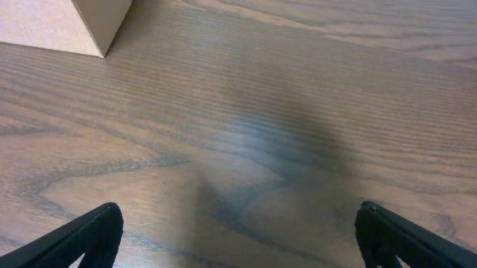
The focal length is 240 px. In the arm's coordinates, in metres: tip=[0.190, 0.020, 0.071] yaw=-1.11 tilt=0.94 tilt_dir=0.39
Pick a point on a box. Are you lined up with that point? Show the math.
Box: at (65, 25)
Spot straight below the gripper: (224, 241)
Gap right in the picture: about -0.141 m
Gap up in the picture: about 0.159 m
Picture right, in the arm's axes = (cos(yaw), sin(yaw)) = (cos(-1.11), sin(-1.11)) = (0.445, -0.896)
Picture up, in the arm's axes = (-sin(yaw), cos(yaw)) = (0.896, 0.445)
Move = gap right * picture right + gap up * picture up = -0.141 * (0.445, -0.896) + 0.159 * (0.896, 0.445) = (0.080, 0.197) m
Goal = tip + move = (0.190, 0.020) + (0.080, 0.197) = (0.270, 0.217) m
Length of the move = sqrt(0.080^2 + 0.197^2) = 0.213 m
Lined up (within 0.02 m)? 0.213 >= 0.02, so no
